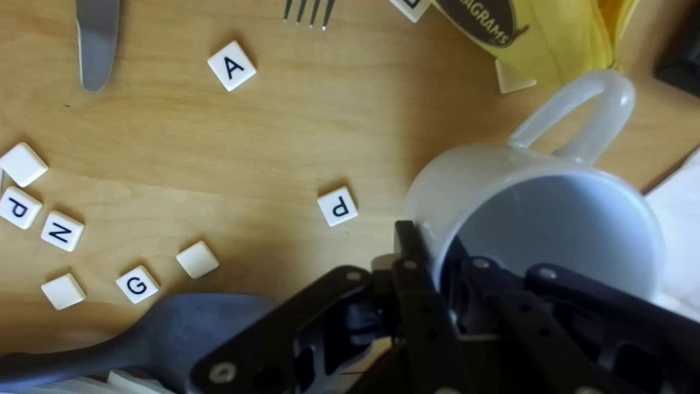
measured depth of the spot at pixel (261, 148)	8.9 in
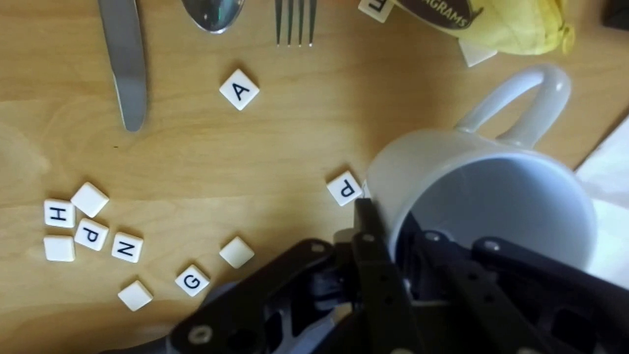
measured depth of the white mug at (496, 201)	7.5 in
